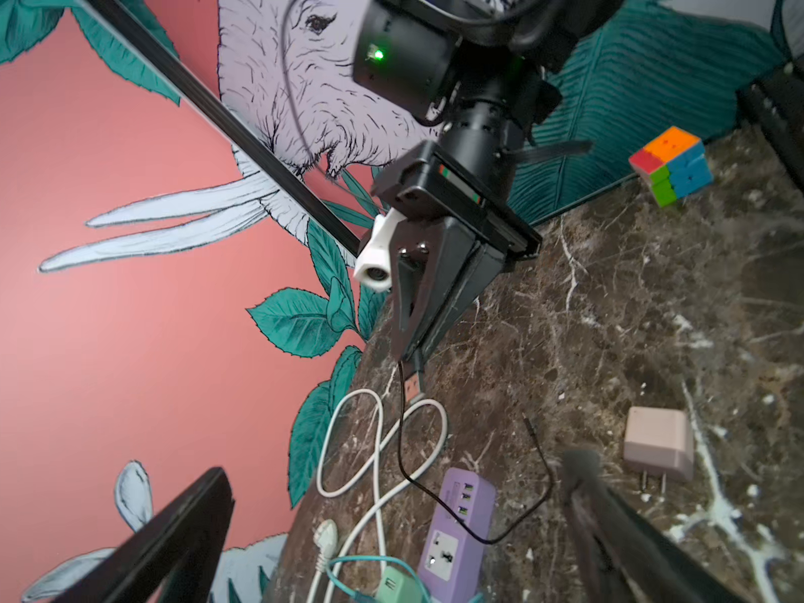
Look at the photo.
quick check: the purple power strip left or right of the tool tip
Tell me briefly.
To grasp the purple power strip, the jaws have to slide right.

What is the forward (approach-axis) distance from the jaw tips to the purple power strip? Round it. Tell me briefly.
The approach depth from the fingertips to the purple power strip is about 12 cm.

